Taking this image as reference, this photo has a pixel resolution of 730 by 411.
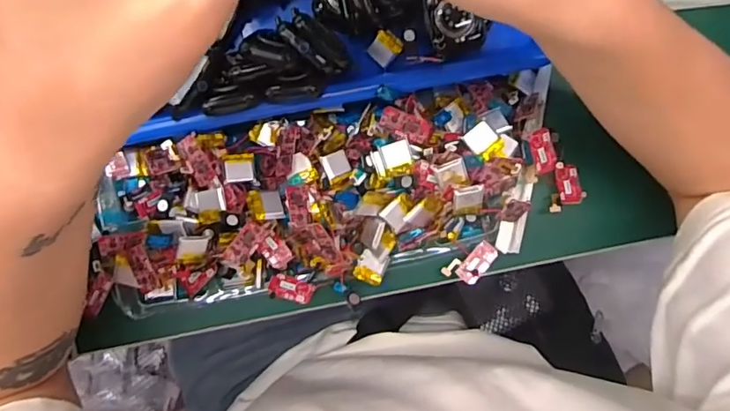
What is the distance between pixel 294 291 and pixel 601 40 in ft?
0.75

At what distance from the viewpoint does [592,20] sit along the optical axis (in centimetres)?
20.3

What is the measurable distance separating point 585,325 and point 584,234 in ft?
0.55

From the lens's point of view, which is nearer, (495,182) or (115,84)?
(115,84)

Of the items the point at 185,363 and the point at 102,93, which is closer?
the point at 102,93

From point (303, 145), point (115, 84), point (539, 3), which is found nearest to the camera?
point (115, 84)

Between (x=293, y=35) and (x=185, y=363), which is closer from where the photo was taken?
(x=293, y=35)

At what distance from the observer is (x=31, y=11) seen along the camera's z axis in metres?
0.13

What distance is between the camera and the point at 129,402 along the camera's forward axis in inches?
33.73

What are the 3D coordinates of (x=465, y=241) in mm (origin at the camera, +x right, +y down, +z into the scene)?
(67, 24, 355)

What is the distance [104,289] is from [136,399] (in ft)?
2.01

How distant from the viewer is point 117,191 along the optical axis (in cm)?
33.6

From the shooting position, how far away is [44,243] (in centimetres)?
19.1

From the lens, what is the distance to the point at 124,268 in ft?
1.06

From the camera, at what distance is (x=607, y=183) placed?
35.6 centimetres

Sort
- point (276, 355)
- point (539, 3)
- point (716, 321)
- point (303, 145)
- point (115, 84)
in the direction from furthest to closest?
point (276, 355) > point (303, 145) > point (716, 321) > point (539, 3) > point (115, 84)

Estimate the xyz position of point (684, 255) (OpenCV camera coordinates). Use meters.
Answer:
(0.186, 0.029, 0.307)

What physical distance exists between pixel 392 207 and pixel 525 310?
223mm

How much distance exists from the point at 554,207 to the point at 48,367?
31.7 cm

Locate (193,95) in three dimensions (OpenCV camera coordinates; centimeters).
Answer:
(-9.7, -6.2, 29.9)

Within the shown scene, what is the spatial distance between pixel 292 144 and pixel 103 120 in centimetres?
17.6

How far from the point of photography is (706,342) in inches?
10.44

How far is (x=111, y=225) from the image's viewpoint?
0.33 metres
